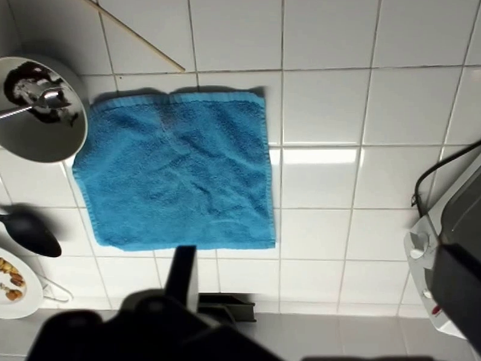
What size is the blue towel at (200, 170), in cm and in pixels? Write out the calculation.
Physical span ~ 30.1 cm
Endpoints: (74, 174), (270, 169)
Span in the image = sqrt((270 - 74)**2 + (174 - 169)**2) = 196 px
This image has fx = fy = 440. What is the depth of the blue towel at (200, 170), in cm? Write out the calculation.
Depth = focal length * physical span / span in the image = 440 * 30.1 / 196 = 67.6 cm
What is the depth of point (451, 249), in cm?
15.0
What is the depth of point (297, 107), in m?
0.603
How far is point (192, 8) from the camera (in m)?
0.534
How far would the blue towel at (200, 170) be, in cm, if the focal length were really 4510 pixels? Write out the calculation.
Depth = focal length * physical span / span in the image = 4510 * 30.1 / 196 = 692.6 cm
